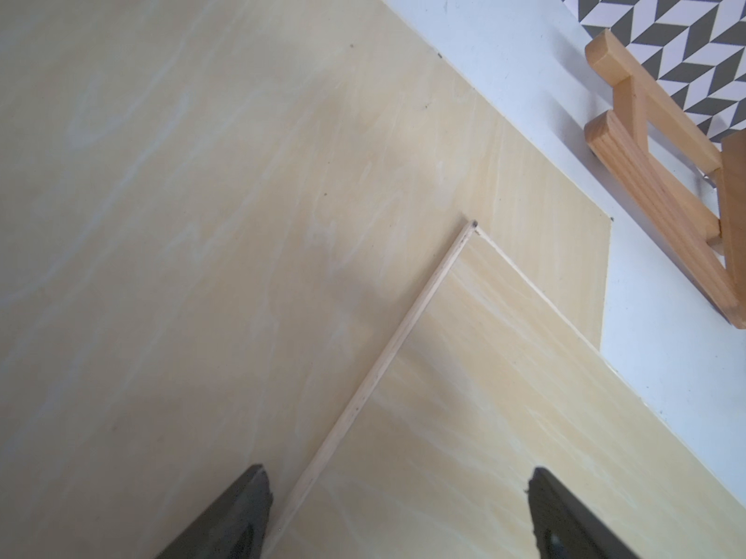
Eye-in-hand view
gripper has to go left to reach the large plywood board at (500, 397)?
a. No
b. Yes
a
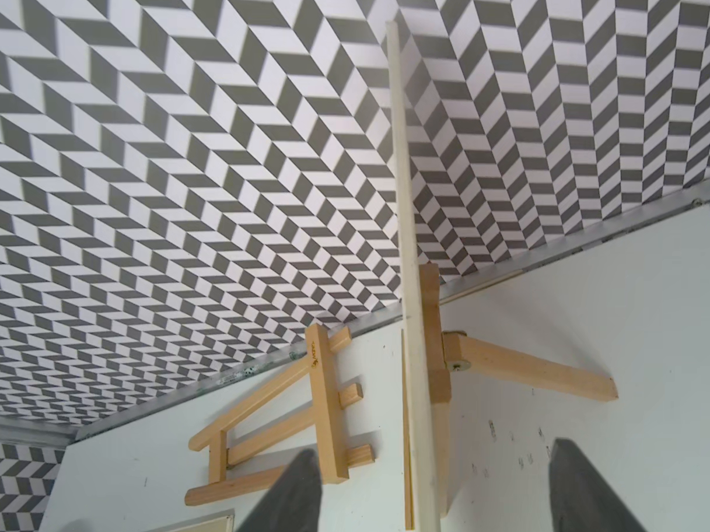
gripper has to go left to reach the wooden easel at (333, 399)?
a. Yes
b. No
a
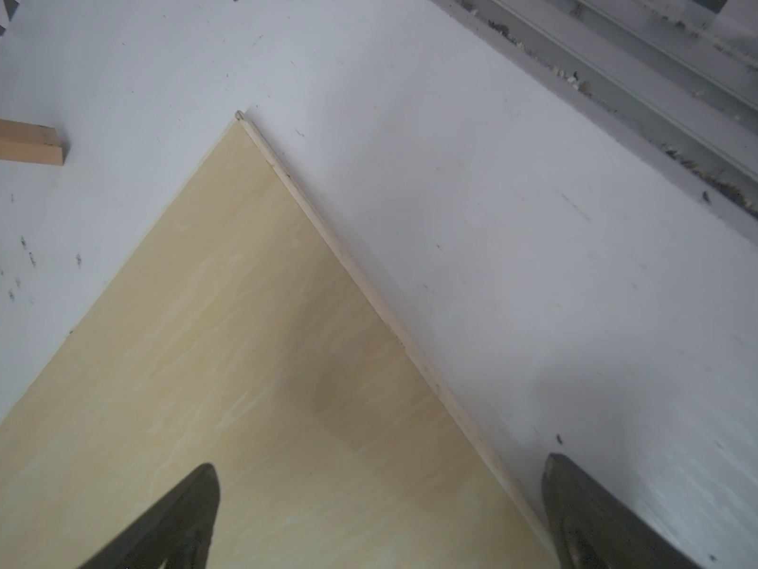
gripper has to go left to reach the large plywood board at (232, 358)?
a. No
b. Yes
b
